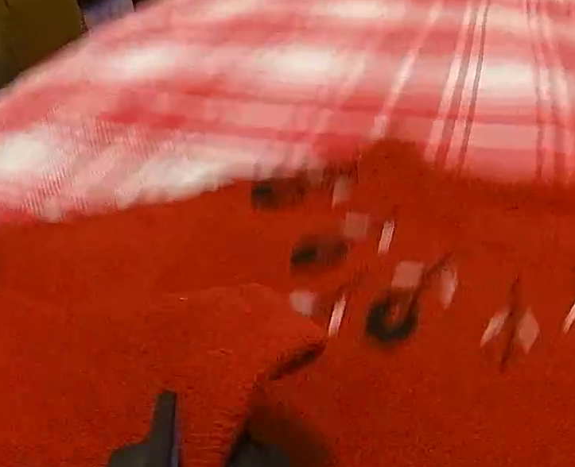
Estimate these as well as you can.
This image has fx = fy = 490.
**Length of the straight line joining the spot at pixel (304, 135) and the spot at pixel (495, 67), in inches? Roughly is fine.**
7 inches

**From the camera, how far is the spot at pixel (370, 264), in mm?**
202 millimeters

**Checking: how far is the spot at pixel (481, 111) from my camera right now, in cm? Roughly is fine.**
29 centimeters

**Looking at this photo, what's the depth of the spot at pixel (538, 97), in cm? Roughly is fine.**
30 centimeters

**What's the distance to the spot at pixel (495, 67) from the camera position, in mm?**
339 millimeters

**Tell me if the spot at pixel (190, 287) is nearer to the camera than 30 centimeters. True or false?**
True

